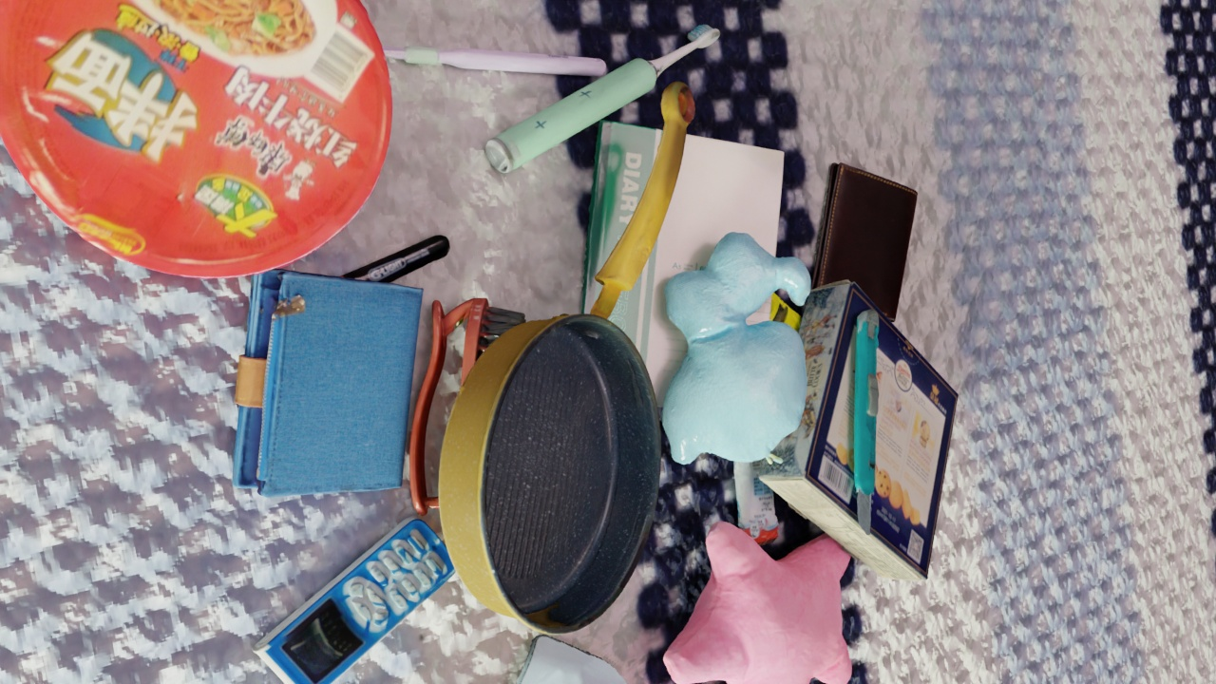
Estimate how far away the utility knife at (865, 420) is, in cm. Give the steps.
Opposite edges: (867, 309), (862, 530)
Real size parallel to the image plane ≈ 16.8 cm
Apparent size = √((867 - 862)² + (530 - 309)²) = 221 px
Focal length ≈ 870 px
Distance from the camera = focal length · real size / apparent size = 870 · 16.8 / 221 = 66.1 cm
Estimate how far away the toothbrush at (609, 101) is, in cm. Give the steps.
Opposite edges: (489, 161), (718, 29)
Real size parallel to the image plane ≈ 19.5 cm
Apparent size = √((718 - 489)² + (161 - 29)²) = 264 px
Distance from the camera = focal length · real size / apparent size = 870 · 19.5 / 264 = 64.3 cm
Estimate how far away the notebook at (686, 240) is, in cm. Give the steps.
Opposite edges: (658, 130), (658, 400)
Real size parallel to the image plane ≈ 20.5 cm
Apparent size = 400 - 130 = 270 px
Distance from the camera = focal length · real size / apparent size = 870 · 20.5 / 270 = 66.1 cm
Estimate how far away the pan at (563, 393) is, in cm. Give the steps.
Opposite edges: (664, 93), (618, 595)
Real size parallel to the image plane ≈ 32.3 cm
Apparent size = √((664 - 618)² + (595 - 93)²) = 504 px
Distance from the camera = focal length · real size / apparent size = 870 · 32.3 / 504 = 55.8 cm
